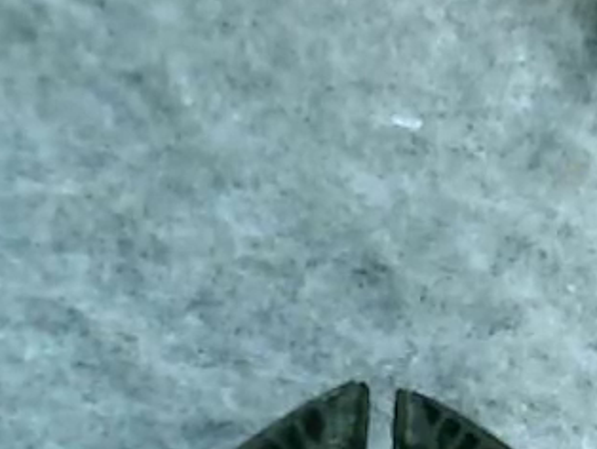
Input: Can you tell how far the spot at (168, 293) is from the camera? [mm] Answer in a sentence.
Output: The range from the camera to the spot at (168, 293) is 134 millimetres.
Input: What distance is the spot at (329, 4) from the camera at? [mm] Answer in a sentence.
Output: The distance from the camera to the spot at (329, 4) is 139 millimetres.
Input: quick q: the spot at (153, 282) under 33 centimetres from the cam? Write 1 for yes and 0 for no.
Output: 1
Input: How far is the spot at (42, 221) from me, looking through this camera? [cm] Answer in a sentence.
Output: From where the picture was taken, the spot at (42, 221) is about 13.5 centimetres away.
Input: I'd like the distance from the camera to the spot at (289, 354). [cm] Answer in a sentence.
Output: The camera sees the spot at (289, 354) at a depth of 13.2 centimetres.
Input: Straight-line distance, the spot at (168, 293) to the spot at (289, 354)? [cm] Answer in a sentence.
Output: Going straight from the spot at (168, 293) to the spot at (289, 354) covers 2.0 centimetres.
